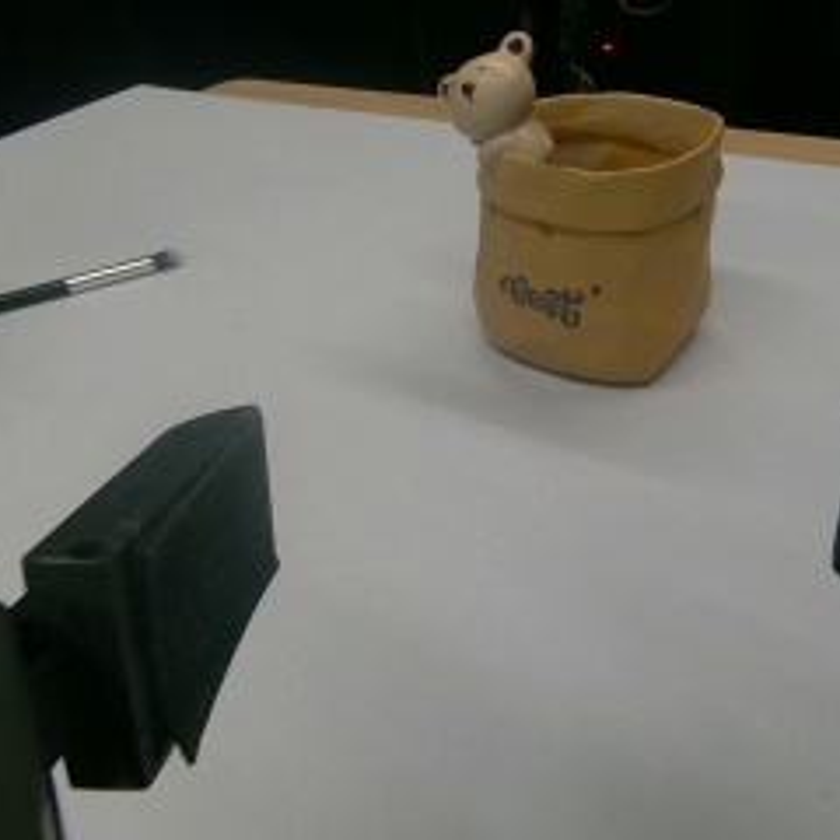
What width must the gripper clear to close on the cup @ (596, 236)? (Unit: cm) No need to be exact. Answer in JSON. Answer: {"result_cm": 7}
